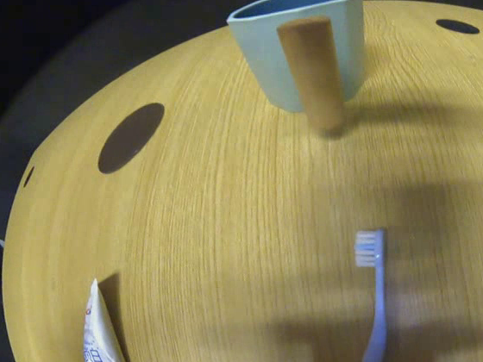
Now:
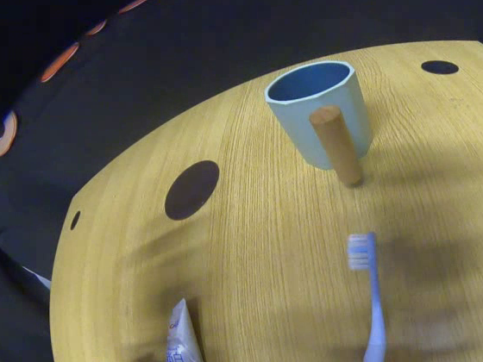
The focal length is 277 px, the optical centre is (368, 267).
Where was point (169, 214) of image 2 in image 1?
[101, 166]
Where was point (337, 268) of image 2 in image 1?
[291, 247]
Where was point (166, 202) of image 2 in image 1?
[101, 152]
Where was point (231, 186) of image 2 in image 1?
[171, 131]
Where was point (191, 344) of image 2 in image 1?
[107, 337]
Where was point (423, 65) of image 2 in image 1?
[438, 22]
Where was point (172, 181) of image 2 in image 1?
[113, 128]
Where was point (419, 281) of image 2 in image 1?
[406, 279]
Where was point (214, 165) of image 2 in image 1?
[160, 108]
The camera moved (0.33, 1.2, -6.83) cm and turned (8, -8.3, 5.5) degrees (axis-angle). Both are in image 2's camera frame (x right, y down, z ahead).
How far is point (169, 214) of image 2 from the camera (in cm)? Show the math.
Match in image 1: (101, 166)
Lens distortion: too large to triangulate
Estimated depth: about 27.4 cm
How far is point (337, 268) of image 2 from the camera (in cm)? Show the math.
Match in image 1: (291, 247)
Lens distortion: small
Without the rotation = (291, 247) rotated by (-8, 8.3, -5.5) degrees = (333, 291)
Disparity in y = 291 - 268 = 23 px
Pixels from centre = 291 - 267 = 24 px
Depth = (focal length * move down - pixels from centre * move ahead) / disparity = (277 * 1.2 - 24 * (-6.83)) / 23 = (332.4 - (-163.92)) / 23 = 496.32 / 23 = 21.6 cm
